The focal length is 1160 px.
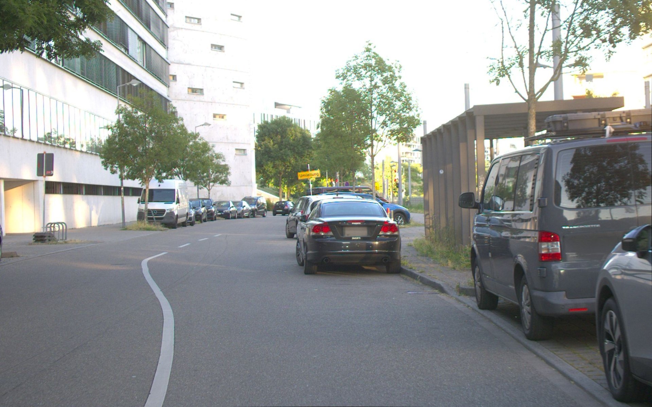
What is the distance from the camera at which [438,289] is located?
18004 mm

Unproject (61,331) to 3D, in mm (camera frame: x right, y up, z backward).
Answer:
(-2898, -1450, -12858)

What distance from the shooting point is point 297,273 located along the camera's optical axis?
22.1m

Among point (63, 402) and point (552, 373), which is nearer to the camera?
point (63, 402)

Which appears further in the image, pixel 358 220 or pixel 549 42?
pixel 358 220

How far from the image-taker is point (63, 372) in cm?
985

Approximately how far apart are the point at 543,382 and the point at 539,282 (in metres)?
1.89

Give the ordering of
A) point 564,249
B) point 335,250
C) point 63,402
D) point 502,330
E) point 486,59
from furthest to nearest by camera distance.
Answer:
point 335,250
point 486,59
point 502,330
point 564,249
point 63,402

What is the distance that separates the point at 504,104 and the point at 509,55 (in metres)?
2.59

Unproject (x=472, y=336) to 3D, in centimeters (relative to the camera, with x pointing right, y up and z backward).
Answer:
(153, -141, -1202)

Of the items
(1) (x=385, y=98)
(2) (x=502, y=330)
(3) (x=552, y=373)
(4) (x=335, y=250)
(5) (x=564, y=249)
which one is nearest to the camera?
(3) (x=552, y=373)

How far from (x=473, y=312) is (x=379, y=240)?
648cm

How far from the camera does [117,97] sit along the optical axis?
69497mm

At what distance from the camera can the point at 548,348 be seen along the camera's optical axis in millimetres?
11028

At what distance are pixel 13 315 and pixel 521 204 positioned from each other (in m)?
6.66

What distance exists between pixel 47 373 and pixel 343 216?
1161 centimetres

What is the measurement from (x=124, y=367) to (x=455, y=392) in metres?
3.04

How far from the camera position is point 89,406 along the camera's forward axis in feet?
27.2

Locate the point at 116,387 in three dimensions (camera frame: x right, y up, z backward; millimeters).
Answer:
(-1620, -1460, -9081)

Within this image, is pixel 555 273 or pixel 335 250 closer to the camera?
pixel 555 273

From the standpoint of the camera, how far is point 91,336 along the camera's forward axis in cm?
1226

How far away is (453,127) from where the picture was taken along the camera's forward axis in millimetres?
24388

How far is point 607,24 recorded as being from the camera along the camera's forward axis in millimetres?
16212
